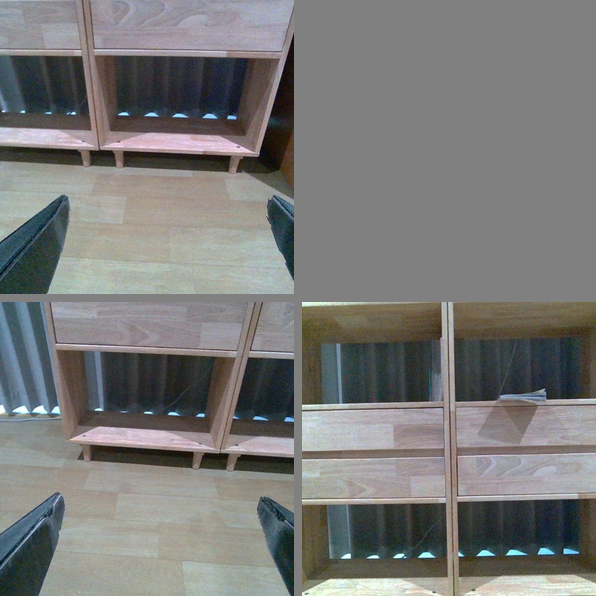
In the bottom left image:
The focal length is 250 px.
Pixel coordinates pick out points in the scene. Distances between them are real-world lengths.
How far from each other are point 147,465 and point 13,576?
0.974 metres

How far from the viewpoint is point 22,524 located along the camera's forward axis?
0.255 feet

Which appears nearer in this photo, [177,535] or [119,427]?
[177,535]

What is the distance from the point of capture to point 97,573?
0.622 meters

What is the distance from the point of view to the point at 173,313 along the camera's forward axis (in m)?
0.681

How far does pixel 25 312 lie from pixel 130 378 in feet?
1.685

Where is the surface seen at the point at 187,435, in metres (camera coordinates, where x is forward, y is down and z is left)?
(1.023, -0.054, -0.169)

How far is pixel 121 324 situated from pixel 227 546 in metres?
0.708

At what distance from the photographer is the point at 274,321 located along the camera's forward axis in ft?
2.250

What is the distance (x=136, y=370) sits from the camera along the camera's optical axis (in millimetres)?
1079

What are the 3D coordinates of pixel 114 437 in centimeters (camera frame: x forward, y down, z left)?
(98.6, -4.8, 13.0)

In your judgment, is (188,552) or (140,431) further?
(140,431)

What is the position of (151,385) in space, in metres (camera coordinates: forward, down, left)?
(1.128, -0.291, -0.021)

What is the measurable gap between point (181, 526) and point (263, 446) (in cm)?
48.3

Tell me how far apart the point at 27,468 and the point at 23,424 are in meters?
0.418

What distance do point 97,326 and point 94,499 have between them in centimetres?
55.3

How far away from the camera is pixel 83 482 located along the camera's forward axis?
921 mm

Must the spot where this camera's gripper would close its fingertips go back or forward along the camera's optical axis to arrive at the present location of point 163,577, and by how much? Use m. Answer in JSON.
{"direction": "forward", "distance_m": 0.521}

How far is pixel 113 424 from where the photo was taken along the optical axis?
1070 mm

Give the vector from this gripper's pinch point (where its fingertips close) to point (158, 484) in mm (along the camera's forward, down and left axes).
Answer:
(829, 111, -40)

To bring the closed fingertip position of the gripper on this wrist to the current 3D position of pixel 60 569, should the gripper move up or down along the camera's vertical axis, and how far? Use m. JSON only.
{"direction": "down", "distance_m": 0.294}

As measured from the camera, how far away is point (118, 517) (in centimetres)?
78.3

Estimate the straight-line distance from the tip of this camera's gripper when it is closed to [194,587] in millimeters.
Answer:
607

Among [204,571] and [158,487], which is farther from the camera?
[158,487]

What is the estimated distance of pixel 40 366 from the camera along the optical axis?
1.147 m
